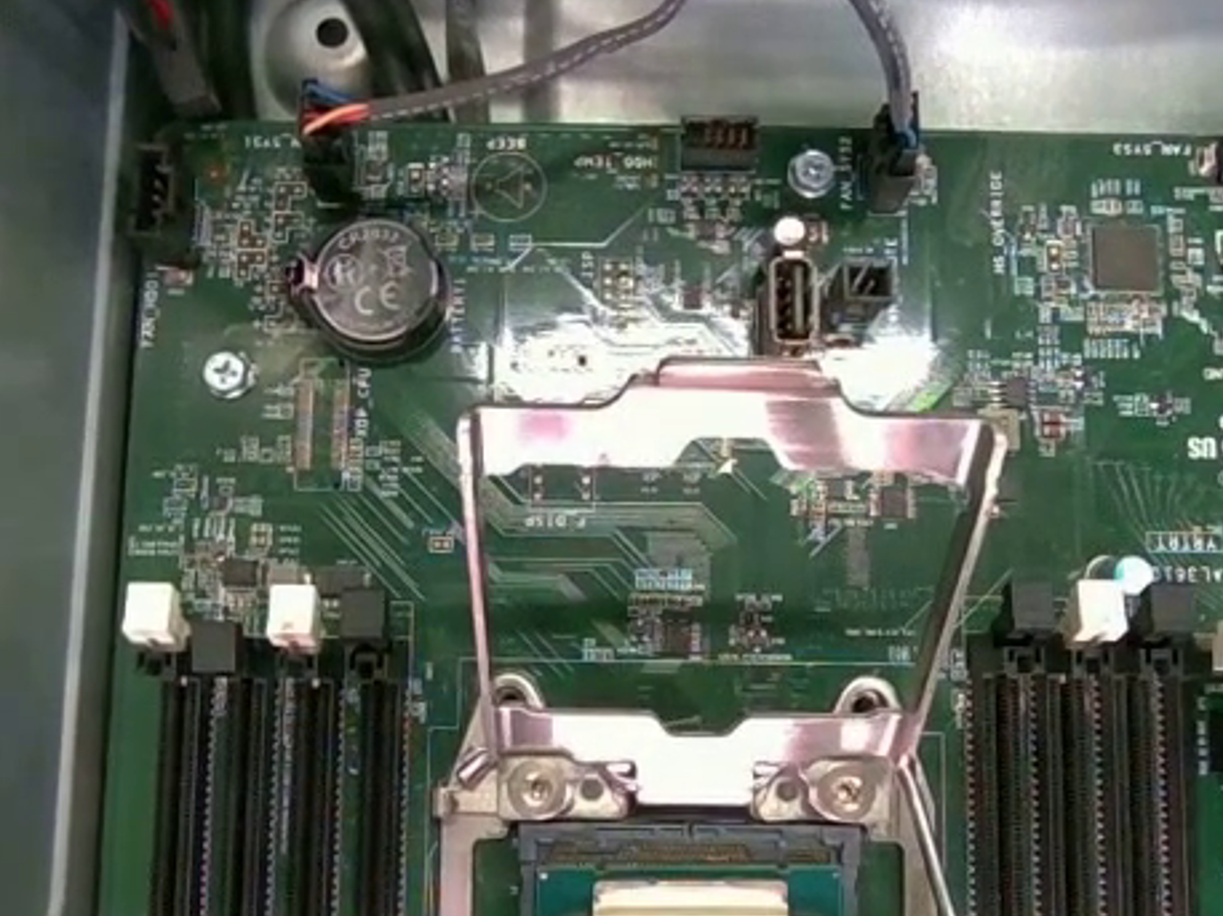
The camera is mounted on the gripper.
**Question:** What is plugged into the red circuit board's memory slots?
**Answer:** The board is green, and the visible slots look empty

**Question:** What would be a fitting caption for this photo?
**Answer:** A green computer motherboard with its metal processor bracket flipped open.

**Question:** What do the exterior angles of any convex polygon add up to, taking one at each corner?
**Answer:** They always add up to 360 degrees.

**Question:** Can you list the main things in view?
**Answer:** Circuit board, metal bracket, processor, memory slots, round battery, cables, screws

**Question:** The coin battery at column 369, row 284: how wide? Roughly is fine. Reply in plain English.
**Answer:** The breadth of the coin battery at column 369, row 284 is about 2 cm.

